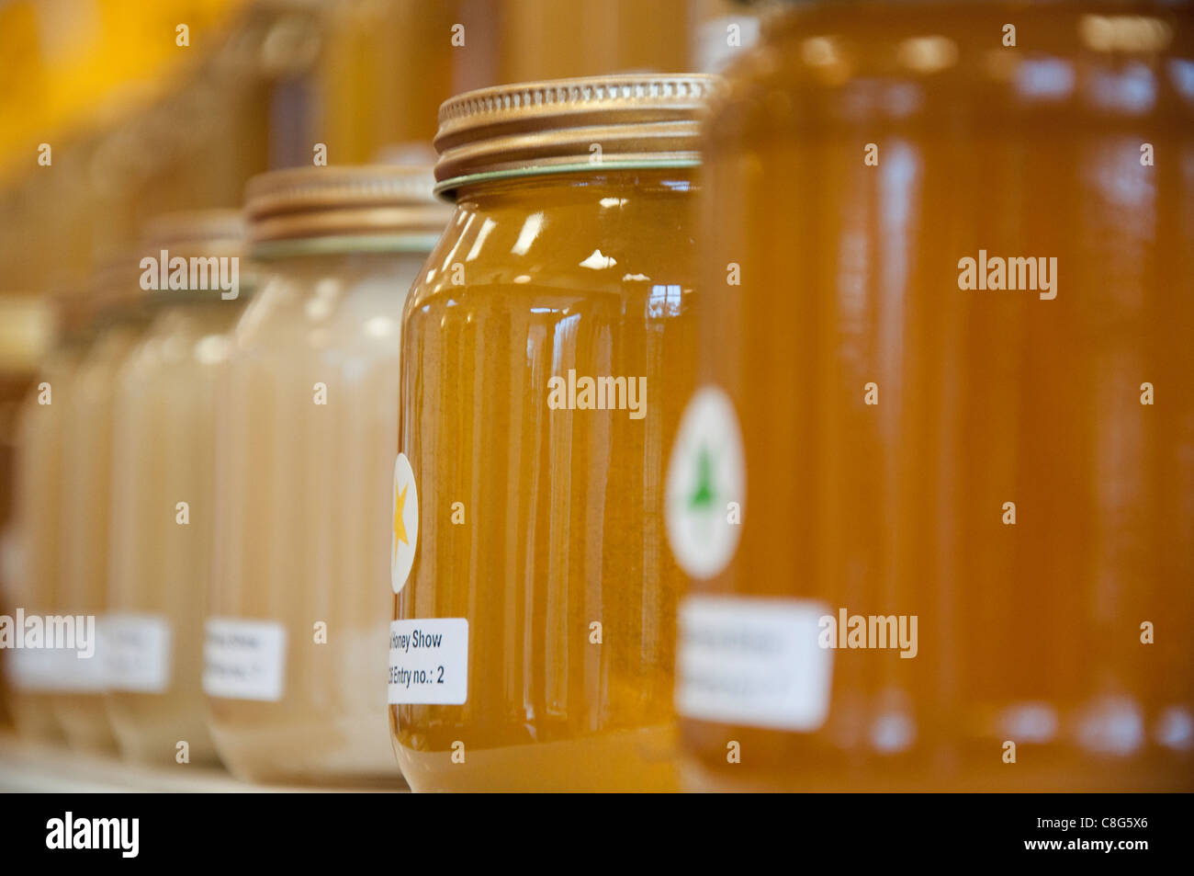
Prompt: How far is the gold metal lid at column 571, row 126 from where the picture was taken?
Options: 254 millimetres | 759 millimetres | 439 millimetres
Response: 439 millimetres

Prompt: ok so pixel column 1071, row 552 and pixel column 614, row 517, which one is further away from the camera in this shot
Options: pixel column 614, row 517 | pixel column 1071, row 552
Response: pixel column 614, row 517

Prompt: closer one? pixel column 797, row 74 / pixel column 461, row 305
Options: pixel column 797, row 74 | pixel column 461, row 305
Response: pixel column 797, row 74

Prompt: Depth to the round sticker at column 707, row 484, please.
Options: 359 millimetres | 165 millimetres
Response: 359 millimetres

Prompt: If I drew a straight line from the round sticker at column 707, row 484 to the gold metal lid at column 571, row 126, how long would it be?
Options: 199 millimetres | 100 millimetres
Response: 100 millimetres

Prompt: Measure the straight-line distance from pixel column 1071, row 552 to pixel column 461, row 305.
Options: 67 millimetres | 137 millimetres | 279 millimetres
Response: 137 millimetres

